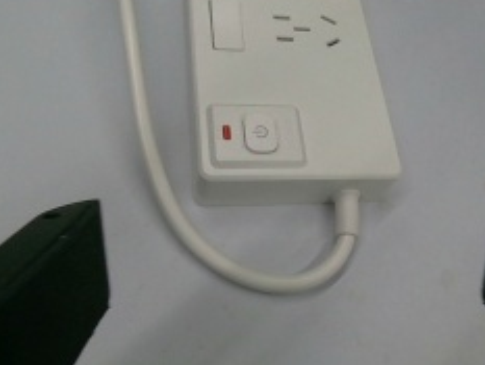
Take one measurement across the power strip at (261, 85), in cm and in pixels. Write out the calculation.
Real size ≈ 8.3 cm
Endpoints: (194, 88), (377, 80)
Size in the image = √((377 - 194)² + (88 - 80)²) = 183 px
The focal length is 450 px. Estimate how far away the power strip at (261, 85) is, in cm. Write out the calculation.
Depth = focal length · real size / size in the image = 450 · 8.3 / 183 = 20.4 cm
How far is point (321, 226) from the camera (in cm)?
20.0
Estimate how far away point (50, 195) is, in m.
0.182
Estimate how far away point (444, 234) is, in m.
0.210
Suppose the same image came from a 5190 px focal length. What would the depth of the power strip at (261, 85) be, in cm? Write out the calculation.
Depth = focal length · real size / size in the image = 5190 · 8.3 / 183 = 235.4 cm
